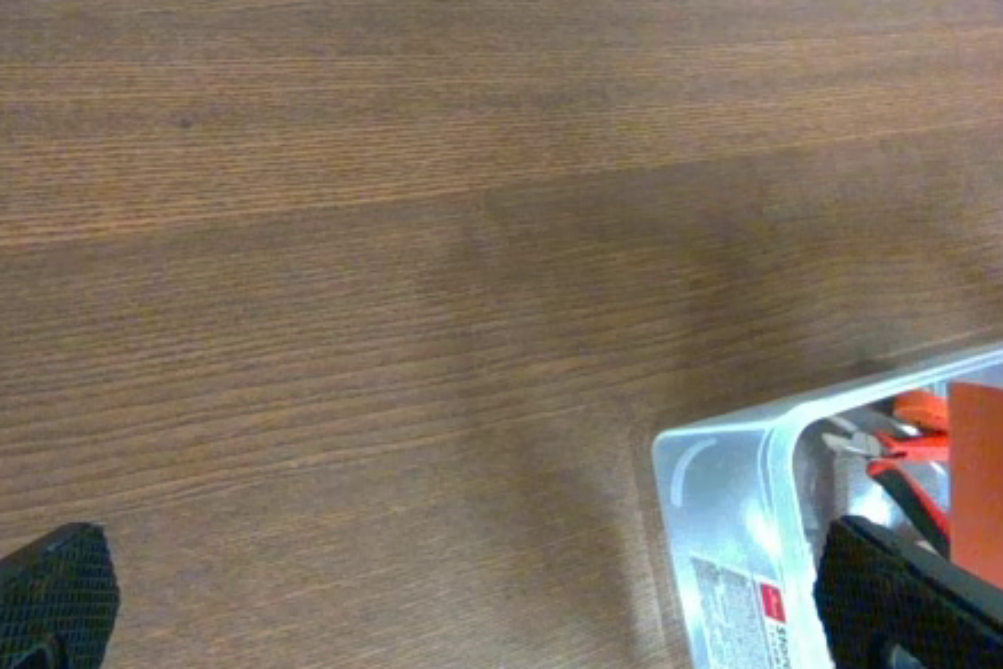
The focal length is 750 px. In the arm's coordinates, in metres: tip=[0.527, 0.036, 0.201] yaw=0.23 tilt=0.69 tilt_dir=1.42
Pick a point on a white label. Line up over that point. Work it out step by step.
White label: pixel (747, 628)
Where the gripper would land: (313, 474)
Offset right in the picture ≈ 0.157 m
Offset up in the picture ≈ -0.055 m
Picture right, in the arm's axes = (cos(yaw), sin(yaw)) = (cos(0.23), sin(0.23)) = (0.974, 0.228)
Picture up, in the arm's axes = (-sin(yaw), cos(yaw)) = (-0.228, 0.974)
Move = offset right * picture right + offset up * picture up = 0.157 * (0.974, 0.228) + (-0.055) * (-0.228, 0.974) = (0.165, -0.018) m
New position = tip + move = (0.527, 0.036) + (0.165, -0.018) = (0.692, 0.018) m
Distance to move = sqrt(0.165^2 + (-0.018)^2) = 0.166 m
Already lined up (within 0.02 m)? 0.166 >= 0.02, so no
